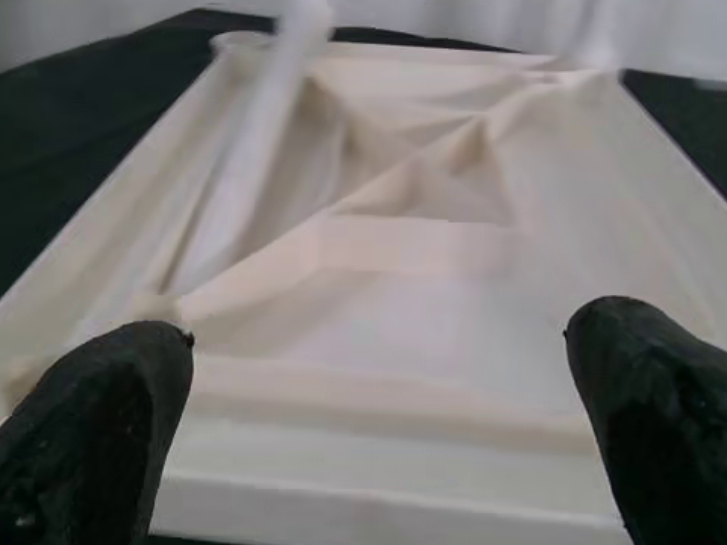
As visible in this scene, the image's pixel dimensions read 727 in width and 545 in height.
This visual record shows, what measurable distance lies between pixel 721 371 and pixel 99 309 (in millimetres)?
191

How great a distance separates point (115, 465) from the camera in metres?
0.07

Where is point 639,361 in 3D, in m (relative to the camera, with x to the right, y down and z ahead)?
(0.035, 0.011, 0.080)

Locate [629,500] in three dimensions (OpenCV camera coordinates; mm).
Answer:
(34, 30, 82)

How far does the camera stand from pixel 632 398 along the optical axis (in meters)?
0.08

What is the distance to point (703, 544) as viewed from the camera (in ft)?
0.23

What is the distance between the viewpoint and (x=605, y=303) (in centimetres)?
9.9

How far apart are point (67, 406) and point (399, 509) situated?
0.348 ft

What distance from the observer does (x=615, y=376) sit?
0.09m

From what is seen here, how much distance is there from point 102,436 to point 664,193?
28.2cm

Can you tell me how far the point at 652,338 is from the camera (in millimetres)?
81

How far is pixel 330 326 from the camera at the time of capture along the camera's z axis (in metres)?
0.23

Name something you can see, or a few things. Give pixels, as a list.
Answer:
- pale tube (259, 135)

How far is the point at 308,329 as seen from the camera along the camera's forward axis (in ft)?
0.73
